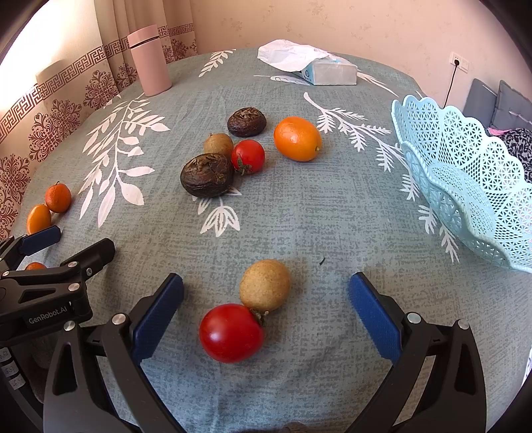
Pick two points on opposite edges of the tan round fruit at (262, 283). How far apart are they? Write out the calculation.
Real size: about 2.5 cm
Edges: (247, 268), (282, 304)
Size in the image = sqrt((282 - 247)^2 + (304 - 268)^2) = 50 px
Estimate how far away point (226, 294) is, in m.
0.107
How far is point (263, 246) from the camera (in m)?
0.123
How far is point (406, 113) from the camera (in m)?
0.151
